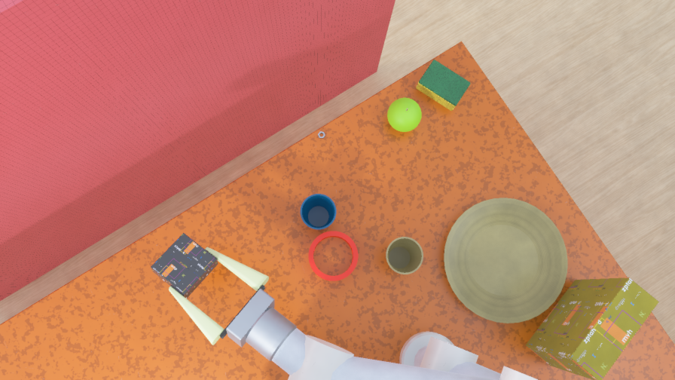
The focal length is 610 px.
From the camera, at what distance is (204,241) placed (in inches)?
46.66

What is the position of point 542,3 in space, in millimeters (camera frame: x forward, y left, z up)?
(2043, -685, 624)

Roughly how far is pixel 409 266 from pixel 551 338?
0.923 feet

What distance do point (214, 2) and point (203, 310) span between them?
1.847 feet

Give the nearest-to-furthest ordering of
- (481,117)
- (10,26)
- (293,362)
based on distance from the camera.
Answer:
(10,26) → (293,362) → (481,117)

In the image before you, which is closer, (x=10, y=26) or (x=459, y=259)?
(x=10, y=26)

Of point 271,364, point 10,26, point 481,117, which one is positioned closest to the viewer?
point 10,26

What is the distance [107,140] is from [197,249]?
39.1 cm

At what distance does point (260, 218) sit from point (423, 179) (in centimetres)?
33.1

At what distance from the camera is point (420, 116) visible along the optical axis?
1192 millimetres

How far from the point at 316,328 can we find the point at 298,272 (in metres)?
0.111

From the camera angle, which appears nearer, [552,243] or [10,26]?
[10,26]

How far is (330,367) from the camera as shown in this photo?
927 mm

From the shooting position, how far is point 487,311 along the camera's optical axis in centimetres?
116.2

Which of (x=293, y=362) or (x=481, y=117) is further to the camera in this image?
(x=481, y=117)

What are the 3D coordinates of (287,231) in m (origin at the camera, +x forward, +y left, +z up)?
(1.193, 0.098, -0.080)

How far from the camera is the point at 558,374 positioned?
1.164 m

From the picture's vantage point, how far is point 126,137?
4.251 ft

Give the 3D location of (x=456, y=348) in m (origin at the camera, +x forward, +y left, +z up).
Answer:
(0.966, -0.188, -0.251)

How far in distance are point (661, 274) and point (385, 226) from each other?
1176 mm

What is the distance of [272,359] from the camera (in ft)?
3.149

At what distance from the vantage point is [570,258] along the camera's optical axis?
120.0 centimetres

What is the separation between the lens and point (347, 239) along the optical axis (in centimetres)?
117.0
